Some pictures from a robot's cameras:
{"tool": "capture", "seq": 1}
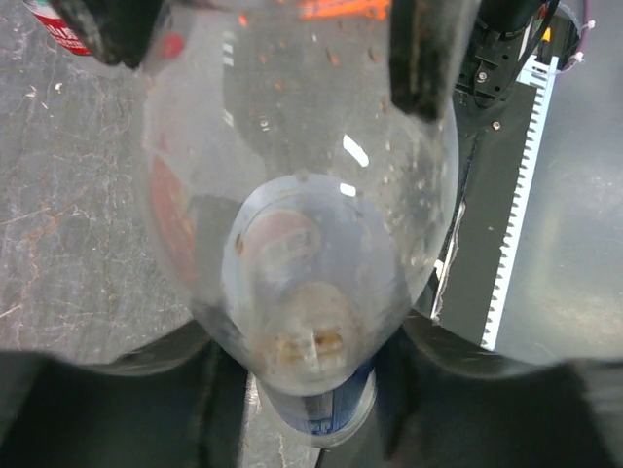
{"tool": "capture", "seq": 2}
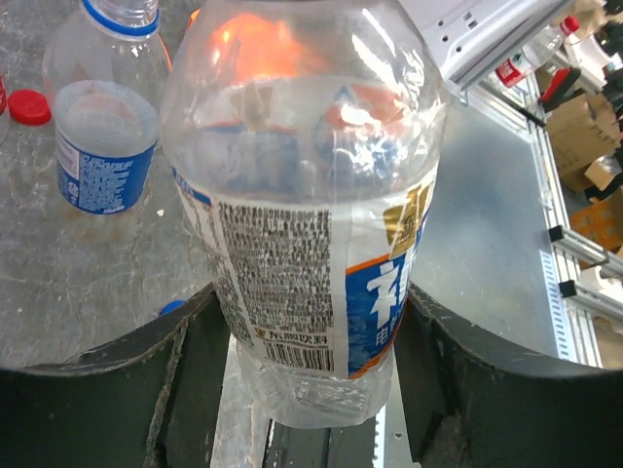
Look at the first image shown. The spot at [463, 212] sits 38 centimetres from the camera.
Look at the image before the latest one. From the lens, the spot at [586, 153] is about 40 centimetres away.
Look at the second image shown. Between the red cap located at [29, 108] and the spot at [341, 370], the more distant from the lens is the red cap located at [29, 108].
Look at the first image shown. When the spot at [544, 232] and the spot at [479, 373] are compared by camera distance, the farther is the spot at [544, 232].
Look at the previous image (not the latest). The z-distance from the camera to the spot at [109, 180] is 36 centimetres.
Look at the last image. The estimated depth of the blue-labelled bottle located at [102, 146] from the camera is 21 centimetres.
